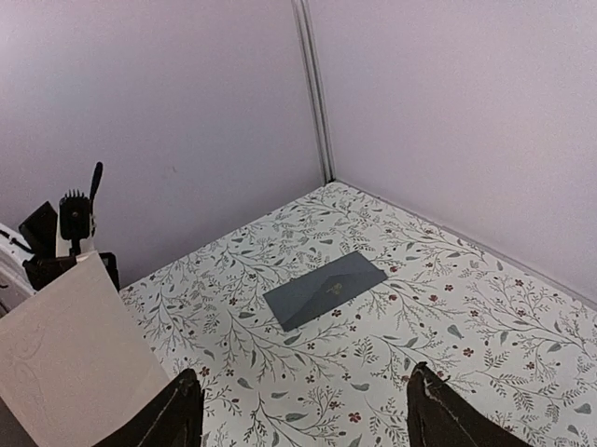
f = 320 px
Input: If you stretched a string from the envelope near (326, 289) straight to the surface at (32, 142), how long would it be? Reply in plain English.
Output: Roughly 69.8 cm.
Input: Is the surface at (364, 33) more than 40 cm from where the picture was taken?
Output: Yep.
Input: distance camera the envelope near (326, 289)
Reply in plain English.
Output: Estimated at 59.6 cm.
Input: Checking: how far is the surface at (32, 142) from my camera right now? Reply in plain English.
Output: 50.0 cm, roughly.
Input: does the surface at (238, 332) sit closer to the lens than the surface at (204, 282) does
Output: Yep.
